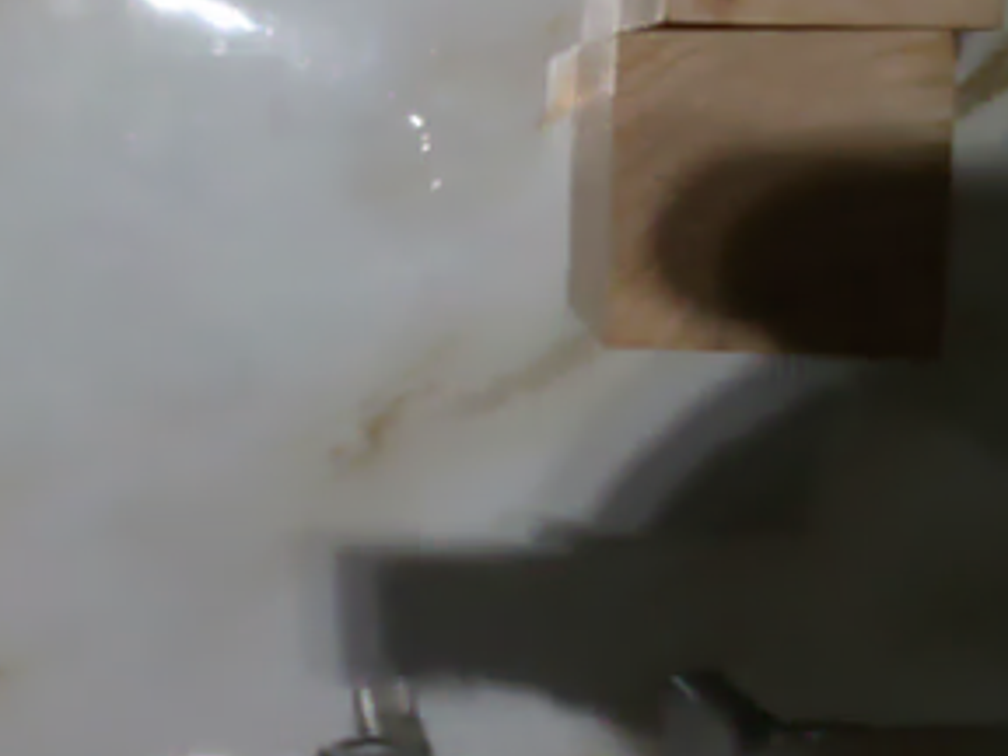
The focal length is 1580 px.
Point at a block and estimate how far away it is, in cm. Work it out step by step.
Position in the image: (761, 152)
Edges: (751, 350), (757, 31)
Size in pixels = √((757 - 751)² + (350 - 31)²) = 319 px
True size ≈ 4.7 cm
Distance = focal length · true size / size in pixels = 1580 · 4.7 / 319 = 23.3 cm
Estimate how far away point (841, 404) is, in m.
0.29
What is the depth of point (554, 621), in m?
0.30
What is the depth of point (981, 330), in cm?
28.3
